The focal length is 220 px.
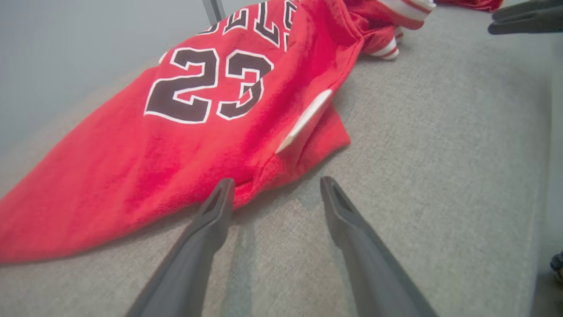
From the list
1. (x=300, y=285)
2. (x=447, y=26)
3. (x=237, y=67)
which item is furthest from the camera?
(x=447, y=26)

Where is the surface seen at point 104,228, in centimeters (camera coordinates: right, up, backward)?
(-9.1, -3.9, -11.0)

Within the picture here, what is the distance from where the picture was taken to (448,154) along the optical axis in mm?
140

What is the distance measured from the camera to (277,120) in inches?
5.37

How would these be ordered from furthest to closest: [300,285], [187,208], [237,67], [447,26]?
[447,26] → [237,67] → [187,208] → [300,285]

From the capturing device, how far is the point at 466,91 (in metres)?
0.18

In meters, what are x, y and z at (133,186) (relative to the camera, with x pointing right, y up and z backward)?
(-0.078, -0.018, -0.116)

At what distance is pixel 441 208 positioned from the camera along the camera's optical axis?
0.391 feet

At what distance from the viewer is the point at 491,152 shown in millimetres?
142

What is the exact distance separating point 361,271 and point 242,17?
0.21 metres

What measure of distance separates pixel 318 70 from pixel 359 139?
61 millimetres

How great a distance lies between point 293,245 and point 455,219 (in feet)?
0.30

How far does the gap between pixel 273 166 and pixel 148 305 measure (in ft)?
0.25

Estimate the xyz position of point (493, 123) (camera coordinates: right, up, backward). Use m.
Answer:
(0.160, 0.023, -0.157)

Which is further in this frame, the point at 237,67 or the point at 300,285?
the point at 237,67

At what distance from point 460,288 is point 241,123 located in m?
0.14

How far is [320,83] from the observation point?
15.1cm

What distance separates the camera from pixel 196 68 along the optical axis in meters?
0.17

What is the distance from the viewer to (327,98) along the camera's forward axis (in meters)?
0.13

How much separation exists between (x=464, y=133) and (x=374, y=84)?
0.08 m

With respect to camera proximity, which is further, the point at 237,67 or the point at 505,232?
the point at 237,67

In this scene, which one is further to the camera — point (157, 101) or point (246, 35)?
point (246, 35)

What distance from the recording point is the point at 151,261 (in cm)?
11.0
